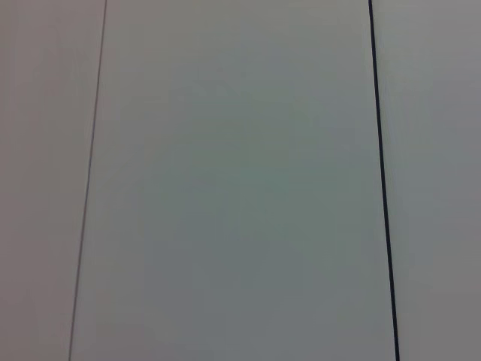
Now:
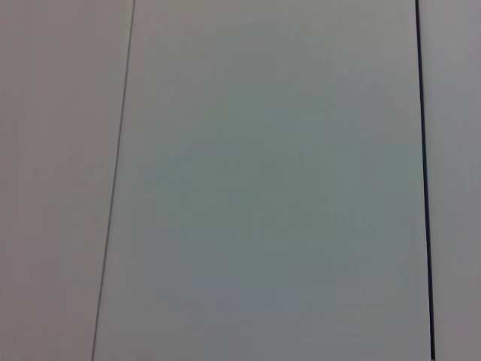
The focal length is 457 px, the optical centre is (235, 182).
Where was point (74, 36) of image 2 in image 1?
[43, 62]
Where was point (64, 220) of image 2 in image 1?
[36, 246]
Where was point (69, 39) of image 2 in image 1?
[39, 65]
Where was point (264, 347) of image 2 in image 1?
out of view
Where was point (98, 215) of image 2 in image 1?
[70, 239]
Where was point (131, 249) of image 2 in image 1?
[103, 272]
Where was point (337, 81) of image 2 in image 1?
[299, 104]
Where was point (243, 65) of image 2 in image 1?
[211, 89]
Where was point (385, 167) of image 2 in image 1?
[347, 185]
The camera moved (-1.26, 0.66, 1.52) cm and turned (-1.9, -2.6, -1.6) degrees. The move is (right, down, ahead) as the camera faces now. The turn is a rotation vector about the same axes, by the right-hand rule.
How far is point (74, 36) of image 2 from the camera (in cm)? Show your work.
Same point in image 1: (43, 62)
Lens distortion: small
Corrected for the turn = (43, 62) rotated by (1.9, 2.6, 1.6) degrees = (69, 43)
Parallax in y = 43 - 36 = 7 px, too small to triangulate
Depth by eye ~ 73.8 cm
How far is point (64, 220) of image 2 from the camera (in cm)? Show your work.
Same point in image 1: (36, 246)
Lens distortion: small
Corrected for the turn = (36, 246) rotated by (1.9, 2.6, 1.6) degrees = (59, 224)
Parallax in x = 59 - 64 = -5 px, too small to triangulate
Depth by eye ~ 67.9 cm
